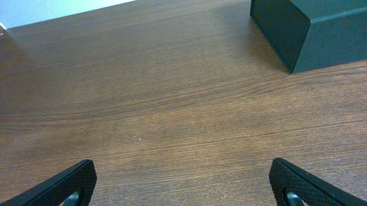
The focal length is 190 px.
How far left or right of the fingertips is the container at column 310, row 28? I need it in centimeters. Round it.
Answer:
right: 15
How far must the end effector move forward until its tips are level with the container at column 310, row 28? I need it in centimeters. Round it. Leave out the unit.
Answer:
16
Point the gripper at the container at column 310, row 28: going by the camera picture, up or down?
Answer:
up
